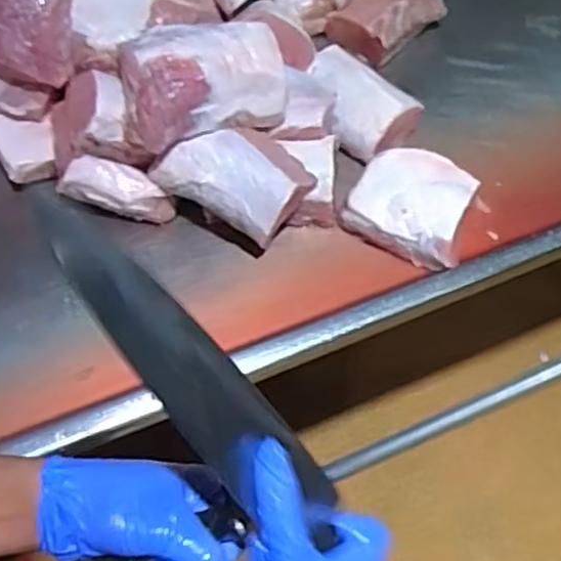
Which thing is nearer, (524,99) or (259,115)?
(259,115)

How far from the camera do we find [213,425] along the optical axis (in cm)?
35.5

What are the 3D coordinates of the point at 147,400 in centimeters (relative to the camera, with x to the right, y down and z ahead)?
(-14.0, 12.8, 76.5)

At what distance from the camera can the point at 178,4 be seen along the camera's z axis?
2.889 ft

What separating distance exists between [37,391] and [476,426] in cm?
113.7

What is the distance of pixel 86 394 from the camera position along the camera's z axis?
0.789 meters

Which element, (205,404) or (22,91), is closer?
(205,404)

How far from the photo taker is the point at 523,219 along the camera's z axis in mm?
973

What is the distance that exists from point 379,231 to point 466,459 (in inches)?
36.37

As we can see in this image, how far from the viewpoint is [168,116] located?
818mm

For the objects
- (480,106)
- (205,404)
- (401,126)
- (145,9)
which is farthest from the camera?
(480,106)

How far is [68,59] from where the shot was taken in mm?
880

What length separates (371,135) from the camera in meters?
0.952

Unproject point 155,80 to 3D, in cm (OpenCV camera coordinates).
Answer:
(-13.9, -22.3, 80.5)

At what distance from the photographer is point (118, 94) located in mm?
868

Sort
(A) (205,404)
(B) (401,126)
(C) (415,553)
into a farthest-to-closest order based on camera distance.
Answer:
(C) (415,553), (B) (401,126), (A) (205,404)

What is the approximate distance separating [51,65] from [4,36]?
0.064 meters

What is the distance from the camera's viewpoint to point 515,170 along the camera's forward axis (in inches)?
39.70

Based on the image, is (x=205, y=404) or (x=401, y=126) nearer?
(x=205, y=404)

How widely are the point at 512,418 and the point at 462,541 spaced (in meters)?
0.305

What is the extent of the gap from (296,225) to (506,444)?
0.981 metres

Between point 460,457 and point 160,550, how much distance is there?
52.69 inches

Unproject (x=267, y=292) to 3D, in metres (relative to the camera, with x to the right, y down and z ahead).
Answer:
(-0.016, 0.015, 0.906)
